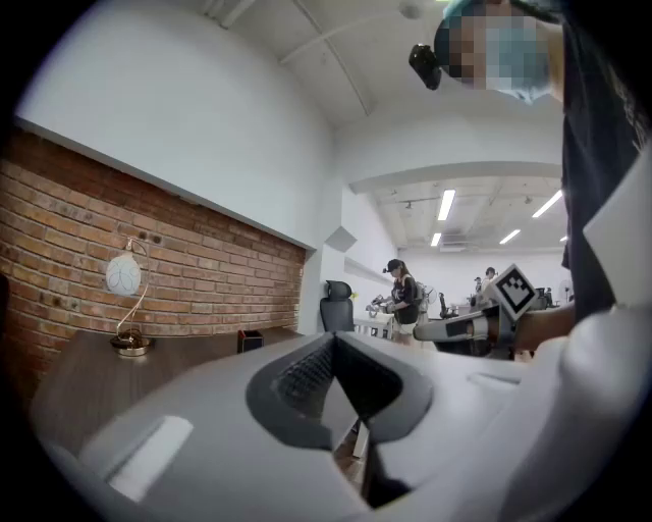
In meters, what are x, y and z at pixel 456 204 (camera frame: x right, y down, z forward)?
(2.939, -1.225, 2.771)

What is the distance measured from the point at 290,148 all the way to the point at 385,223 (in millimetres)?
3483

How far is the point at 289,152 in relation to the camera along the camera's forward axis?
40.96 inches

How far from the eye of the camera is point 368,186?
143.5cm

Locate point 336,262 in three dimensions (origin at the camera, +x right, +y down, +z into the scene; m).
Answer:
(0.089, 0.041, 1.469)

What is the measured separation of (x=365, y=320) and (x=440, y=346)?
1.615m

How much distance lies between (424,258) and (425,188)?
10.354 ft

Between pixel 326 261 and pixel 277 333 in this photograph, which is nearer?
pixel 277 333

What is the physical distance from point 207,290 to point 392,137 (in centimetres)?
202.0

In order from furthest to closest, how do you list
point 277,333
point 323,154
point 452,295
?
point 452,295 → point 323,154 → point 277,333

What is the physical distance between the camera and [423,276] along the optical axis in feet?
15.790

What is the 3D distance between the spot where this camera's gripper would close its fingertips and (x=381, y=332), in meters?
1.658

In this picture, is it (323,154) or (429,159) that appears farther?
(323,154)

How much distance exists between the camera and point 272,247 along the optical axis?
1075 millimetres

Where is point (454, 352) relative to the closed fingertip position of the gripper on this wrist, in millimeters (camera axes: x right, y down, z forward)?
(175, 82, 52)

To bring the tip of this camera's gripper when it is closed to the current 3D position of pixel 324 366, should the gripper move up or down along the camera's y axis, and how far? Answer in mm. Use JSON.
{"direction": "down", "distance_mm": 22}

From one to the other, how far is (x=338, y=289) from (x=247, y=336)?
0.791 m

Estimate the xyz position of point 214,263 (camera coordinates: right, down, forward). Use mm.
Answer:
(-614, 29, 724)

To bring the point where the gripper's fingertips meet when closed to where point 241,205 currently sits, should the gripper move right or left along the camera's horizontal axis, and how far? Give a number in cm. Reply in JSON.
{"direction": "left", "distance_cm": 46.8}

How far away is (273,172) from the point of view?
0.918 metres

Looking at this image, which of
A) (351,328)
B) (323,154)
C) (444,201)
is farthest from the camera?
(444,201)

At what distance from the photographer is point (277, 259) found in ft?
3.656

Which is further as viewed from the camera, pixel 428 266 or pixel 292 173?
pixel 428 266

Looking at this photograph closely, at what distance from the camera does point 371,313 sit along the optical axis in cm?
195.1

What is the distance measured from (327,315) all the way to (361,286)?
5.679ft

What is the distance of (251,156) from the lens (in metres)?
0.766

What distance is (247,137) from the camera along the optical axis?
0.724 metres
